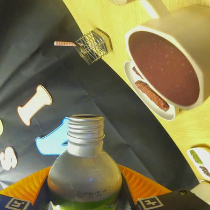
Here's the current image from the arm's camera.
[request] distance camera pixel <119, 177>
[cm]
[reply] 10.1 cm
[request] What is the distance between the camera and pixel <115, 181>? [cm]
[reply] 9.5 cm
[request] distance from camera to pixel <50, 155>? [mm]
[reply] 686 mm
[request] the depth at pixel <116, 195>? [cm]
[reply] 9.4 cm
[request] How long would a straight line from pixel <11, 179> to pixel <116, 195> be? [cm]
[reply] 110.6 cm
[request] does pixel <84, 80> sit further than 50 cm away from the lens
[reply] Yep
